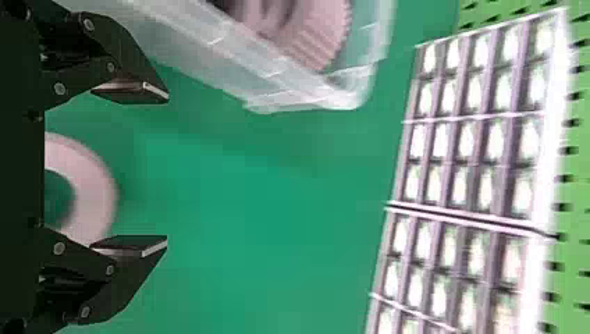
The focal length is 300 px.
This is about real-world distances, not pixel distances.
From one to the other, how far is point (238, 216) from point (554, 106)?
49.8cm

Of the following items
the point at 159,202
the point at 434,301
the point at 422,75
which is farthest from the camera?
the point at 422,75

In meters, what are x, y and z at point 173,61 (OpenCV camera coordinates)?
(-0.117, -0.103, 0.285)

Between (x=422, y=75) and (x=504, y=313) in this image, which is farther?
(x=422, y=75)

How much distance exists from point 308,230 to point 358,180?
0.13 metres

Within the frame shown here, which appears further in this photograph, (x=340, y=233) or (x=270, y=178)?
(x=340, y=233)

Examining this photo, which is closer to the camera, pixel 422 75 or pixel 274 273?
pixel 274 273

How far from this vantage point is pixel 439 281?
1.537 ft

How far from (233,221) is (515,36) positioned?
1.697 feet

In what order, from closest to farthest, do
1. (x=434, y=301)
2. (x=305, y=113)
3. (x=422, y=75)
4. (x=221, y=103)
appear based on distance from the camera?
(x=221, y=103) < (x=305, y=113) < (x=434, y=301) < (x=422, y=75)

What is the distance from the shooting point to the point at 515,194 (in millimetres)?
424

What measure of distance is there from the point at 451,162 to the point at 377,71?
0.20m

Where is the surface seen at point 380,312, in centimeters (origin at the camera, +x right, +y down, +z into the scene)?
(14.9, 25.4, 53.1)

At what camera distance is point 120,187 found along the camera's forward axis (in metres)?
0.28

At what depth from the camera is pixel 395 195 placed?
1.855 ft

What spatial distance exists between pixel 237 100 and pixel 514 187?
15.87 inches

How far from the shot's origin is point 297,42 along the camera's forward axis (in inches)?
10.87

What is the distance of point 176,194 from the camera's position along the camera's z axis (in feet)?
1.03

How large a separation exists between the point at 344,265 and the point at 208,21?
42.6 centimetres

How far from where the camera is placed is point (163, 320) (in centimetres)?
31.4

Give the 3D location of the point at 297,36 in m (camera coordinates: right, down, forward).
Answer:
(0.001, -0.122, 0.275)

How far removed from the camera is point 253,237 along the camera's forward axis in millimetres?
381

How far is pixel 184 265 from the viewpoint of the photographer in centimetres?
32.4
